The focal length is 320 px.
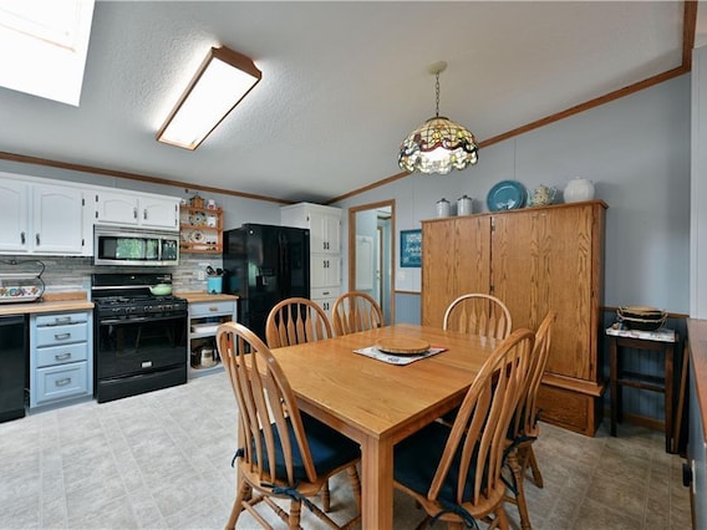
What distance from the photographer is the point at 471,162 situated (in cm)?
186

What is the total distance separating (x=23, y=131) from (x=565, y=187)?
448cm

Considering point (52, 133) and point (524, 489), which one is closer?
point (524, 489)

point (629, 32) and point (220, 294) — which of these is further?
point (220, 294)

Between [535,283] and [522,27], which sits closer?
[522,27]

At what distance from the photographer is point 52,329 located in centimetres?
265

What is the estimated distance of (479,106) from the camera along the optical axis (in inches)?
112

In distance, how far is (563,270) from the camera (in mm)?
2530

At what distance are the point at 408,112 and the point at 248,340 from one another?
2.54 meters

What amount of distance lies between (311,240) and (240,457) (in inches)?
136

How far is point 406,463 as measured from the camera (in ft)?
4.18

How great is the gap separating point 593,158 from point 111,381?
465cm

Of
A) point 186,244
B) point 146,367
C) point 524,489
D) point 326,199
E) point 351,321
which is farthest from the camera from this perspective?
point 326,199

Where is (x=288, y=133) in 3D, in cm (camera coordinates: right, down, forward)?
(-61, -121, 299)

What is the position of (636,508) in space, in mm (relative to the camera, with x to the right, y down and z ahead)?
(1428, 1229, 1647)

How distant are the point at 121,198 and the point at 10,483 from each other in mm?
2402

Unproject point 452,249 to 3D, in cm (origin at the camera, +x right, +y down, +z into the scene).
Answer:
(97, -15, 320)

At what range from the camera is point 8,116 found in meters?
2.34

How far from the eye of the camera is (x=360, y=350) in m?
1.81

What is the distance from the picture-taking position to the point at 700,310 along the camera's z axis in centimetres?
211

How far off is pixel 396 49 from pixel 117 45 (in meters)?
1.62

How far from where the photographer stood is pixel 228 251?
4.16 metres

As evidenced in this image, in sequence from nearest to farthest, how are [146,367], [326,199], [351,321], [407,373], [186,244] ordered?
[407,373] < [351,321] < [146,367] < [186,244] < [326,199]
